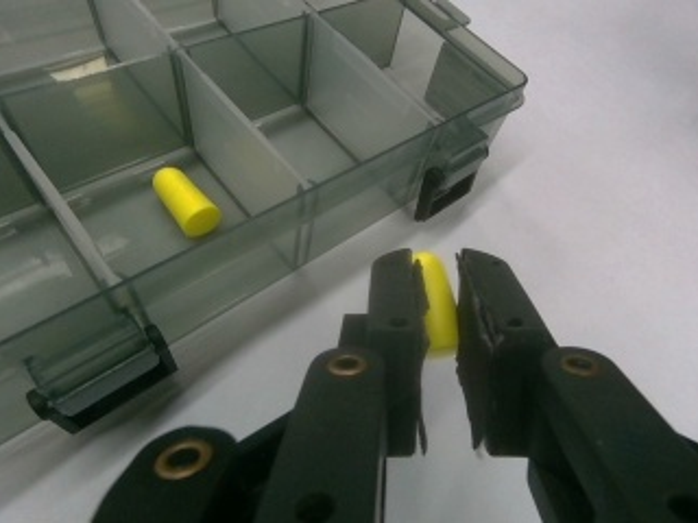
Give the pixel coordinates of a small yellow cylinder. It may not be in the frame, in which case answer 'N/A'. column 432, row 297
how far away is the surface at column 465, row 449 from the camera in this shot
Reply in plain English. In camera coordinates, the surface at column 465, row 449 has a depth of 13.3 centimeters.
